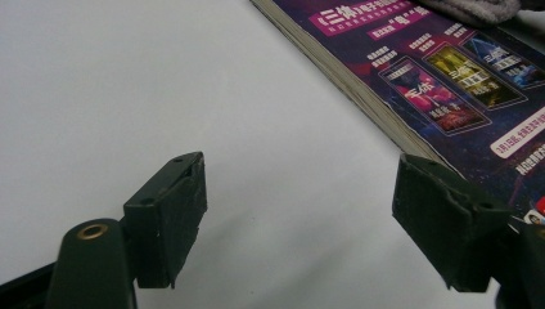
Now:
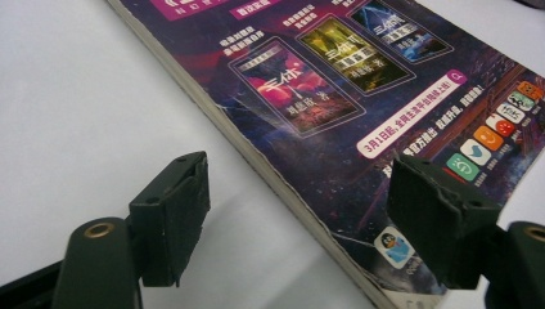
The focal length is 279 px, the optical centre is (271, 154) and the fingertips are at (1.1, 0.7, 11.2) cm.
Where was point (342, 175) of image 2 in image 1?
[485, 167]
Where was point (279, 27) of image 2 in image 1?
[407, 49]
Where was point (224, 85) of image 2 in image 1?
[380, 89]
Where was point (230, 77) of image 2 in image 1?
[383, 84]
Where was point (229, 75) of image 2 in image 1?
[381, 82]
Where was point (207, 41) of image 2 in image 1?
[358, 54]
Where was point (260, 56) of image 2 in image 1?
[399, 70]
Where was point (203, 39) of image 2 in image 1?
[355, 52]
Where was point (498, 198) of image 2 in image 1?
out of view
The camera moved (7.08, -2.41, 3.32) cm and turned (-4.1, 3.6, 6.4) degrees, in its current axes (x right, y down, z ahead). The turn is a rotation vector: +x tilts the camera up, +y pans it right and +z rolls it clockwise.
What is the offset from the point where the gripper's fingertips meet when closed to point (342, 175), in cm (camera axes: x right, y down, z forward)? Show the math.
Match in image 1: (485, 167)
Lens distortion: small
With the camera's turn undone = (485, 167) rotated by (4.1, -3.6, -6.4) degrees = (458, 125)
Disparity in x = 458 - 342 = 116 px
Pixels from centre = 458 - 271 = 187 px
Depth = (focal length * move right - pixels from centre * move ahead) / disparity = (279 * 7.08 - 187 * 3.32) / 116 = (1975.32 - 620.84) / 116 = 1354.48 / 116 = 11.7 cm
Right of the camera = (x - centre x) * depth / focal length = (342 - 271) * 11.7 / 279 = 3.0 cm
Down from the camera = (y - centre y) * depth / focal length = (175 - 154) * 11.7 / 279 = 0.9 cm
Offset = (right, down, depth) - fingertips = (3.0, 0.9, 11.7) - (1.1, 0.7, 11.2) = (1.9, 0.2, 0.5) cm
Between the fingers? yes
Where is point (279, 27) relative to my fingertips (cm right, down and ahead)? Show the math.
Match in image 1: (407, 49)
Lens distortion: small
With the camera's turn undone = (407, 49) rotated by (4.1, -3.6, -6.4) degrees = (376, 15)
Disparity in x = 376 - 279 = 97 px
Pixels from centre = 376 - 271 = 105 px
Depth = (focal length * move right - pixels from centre * move ahead) / disparity = (279 * 7.08 - 105 * 3.32) / 97 = (1975.32 - 348.6) / 97 = 1626.72 / 97 = 16.8 cm
Right of the camera = (x - centre x) * depth / focal length = (279 - 271) * 16.8 / 279 = 0.5 cm
Down from the camera = (y - centre y) * depth / focal length = (27 - 154) * 16.8 / 279 = -7.6 cm
Offset = (right, down, depth) - fingertips = (0.5, -7.6, 16.8) - (1.1, 0.7, 11.2) = (-0.6, -8.3, 5.6) cm
Between the fingers? no
